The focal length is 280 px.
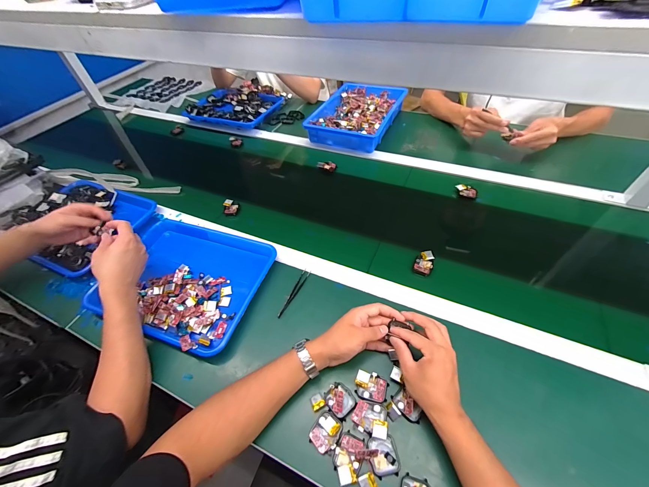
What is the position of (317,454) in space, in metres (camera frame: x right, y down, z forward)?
(-0.010, 0.296, 0.389)

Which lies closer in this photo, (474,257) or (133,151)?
(474,257)

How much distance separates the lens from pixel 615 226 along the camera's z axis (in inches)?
26.99

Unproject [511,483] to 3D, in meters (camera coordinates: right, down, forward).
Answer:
(0.208, 0.267, 0.309)

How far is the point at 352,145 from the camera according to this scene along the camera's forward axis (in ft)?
2.74

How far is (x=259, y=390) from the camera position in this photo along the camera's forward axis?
1.281 feet

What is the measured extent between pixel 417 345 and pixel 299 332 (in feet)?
0.69

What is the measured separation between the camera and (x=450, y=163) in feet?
2.77

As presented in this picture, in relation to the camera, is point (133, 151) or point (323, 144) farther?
point (133, 151)

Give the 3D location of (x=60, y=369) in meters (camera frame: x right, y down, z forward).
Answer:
(-0.540, 0.257, 0.569)

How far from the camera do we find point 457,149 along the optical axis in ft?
2.78

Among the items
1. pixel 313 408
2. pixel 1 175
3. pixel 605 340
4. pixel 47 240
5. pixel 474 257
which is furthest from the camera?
pixel 474 257

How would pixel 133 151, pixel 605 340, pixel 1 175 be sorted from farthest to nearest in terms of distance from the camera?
pixel 133 151, pixel 1 175, pixel 605 340

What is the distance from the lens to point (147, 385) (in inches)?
17.70

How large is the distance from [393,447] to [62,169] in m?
1.12

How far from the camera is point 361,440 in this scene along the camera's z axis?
38.9 cm

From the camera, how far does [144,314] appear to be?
1.689ft

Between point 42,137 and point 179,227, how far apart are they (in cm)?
84.5

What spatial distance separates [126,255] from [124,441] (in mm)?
282

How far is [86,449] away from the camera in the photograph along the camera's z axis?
0.37 m

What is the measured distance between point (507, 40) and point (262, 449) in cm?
54.6

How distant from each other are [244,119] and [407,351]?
0.89 meters

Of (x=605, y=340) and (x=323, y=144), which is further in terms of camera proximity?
(x=323, y=144)
